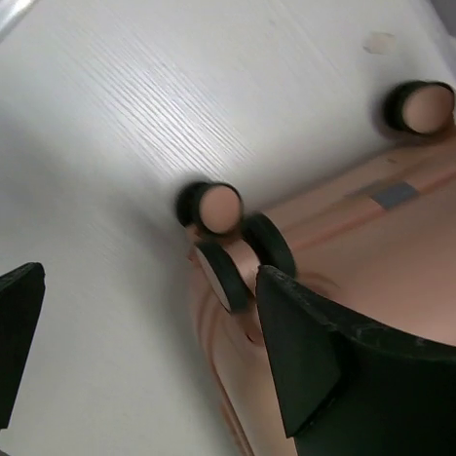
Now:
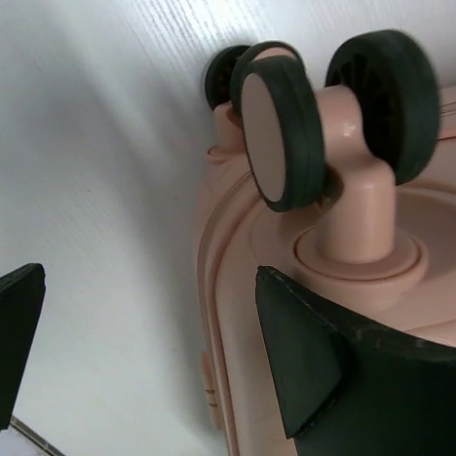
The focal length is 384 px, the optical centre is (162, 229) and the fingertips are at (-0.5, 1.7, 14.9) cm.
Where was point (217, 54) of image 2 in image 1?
[180, 186]
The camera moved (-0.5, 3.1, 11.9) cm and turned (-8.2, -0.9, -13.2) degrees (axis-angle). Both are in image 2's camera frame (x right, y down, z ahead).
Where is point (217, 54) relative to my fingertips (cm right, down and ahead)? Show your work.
Same point in image 1: (180, 186)
Lens distortion: small
With the camera's turn undone = (180, 186) rotated by (8.2, 0.9, 13.2) degrees = (203, 136)
Shift in y = 136 - 54 = 82 px
Pixels from centre = 136 - 229 = -93 px
Depth = (focal length · move down - pixels from centre · move ahead) / shift = (384 · 3.1 - (-93) · 11.9) / 82 = (1190.4 - (-1106.7)) / 82 = 2297.1 / 82 = 28.0 cm
Right of the camera ≈ 4.1 cm
Down from the camera ≈ -12.9 cm
Offset = (right, down, depth) - fingertips = (4.1, -12.9, 28.0) - (-0.5, 1.7, 14.9) = (4.6, -14.6, 13.1) cm
Between the fingers? no
